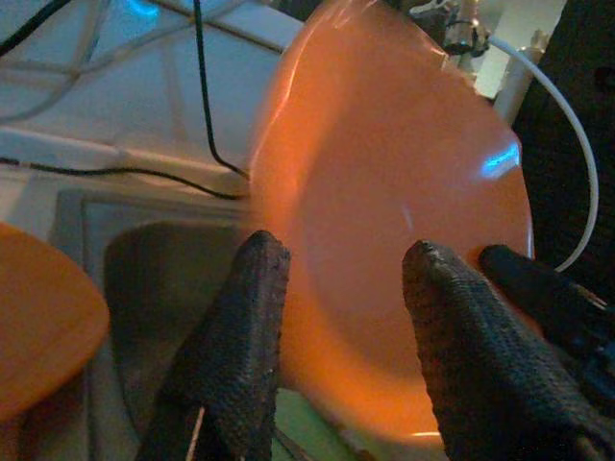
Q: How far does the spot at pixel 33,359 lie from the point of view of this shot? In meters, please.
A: About 0.170 meters.
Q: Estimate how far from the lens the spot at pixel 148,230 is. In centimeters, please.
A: I'd say 37.6 centimeters.
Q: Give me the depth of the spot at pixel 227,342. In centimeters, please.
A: 6.3 centimeters from the camera.
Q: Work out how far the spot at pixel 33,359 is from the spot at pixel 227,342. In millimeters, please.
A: Approximately 157 millimeters.
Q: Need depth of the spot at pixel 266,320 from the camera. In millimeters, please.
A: Maybe 69 millimeters.
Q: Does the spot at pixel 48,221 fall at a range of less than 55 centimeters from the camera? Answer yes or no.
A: yes
